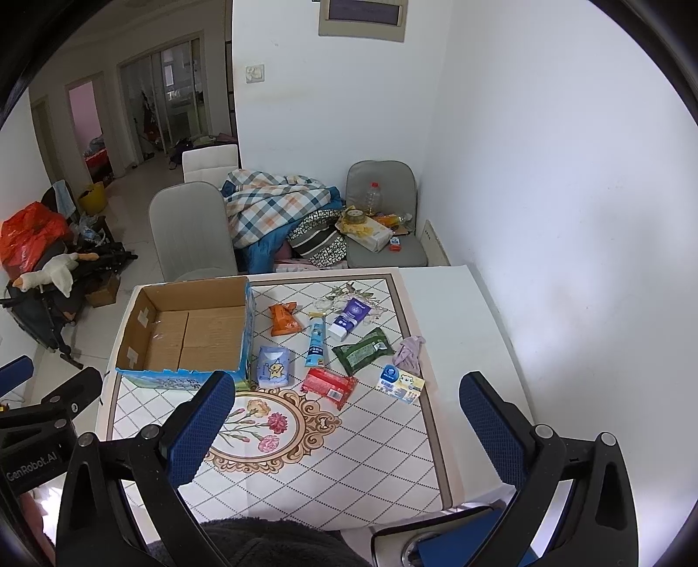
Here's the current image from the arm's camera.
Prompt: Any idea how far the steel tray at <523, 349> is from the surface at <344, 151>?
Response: Not in this picture.

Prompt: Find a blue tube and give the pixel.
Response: <315, 339>

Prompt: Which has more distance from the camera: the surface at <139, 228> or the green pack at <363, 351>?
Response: The surface at <139, 228>.

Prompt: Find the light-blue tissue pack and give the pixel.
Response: <274, 367>

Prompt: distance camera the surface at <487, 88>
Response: 0.605 metres.

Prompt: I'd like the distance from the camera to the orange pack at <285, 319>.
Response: 0.648 metres.

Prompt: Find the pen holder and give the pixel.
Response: No pen holder in this image.

